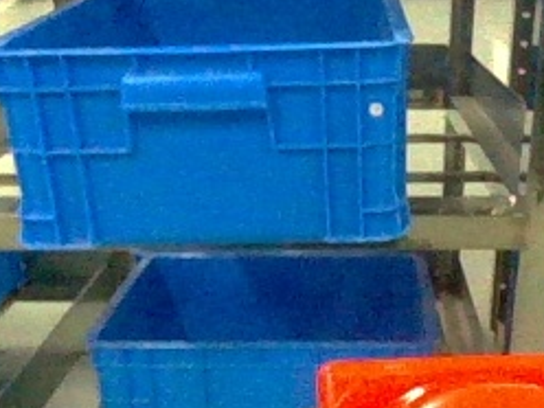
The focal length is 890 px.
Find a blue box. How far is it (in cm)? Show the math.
Location: (209, 108)
Opposite edges: (6, 114), (403, 105)
Apparent size = sqrt((403 - 6)^2 + (114 - 105)^2) = 397 px
True size ≈ 30.5 cm
Distance from the camera = focal length * true size / apparent size = 890 * 30.5 / 397 = 68.4 cm
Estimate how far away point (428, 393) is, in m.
0.08
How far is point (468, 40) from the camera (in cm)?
141.7
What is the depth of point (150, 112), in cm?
66.5
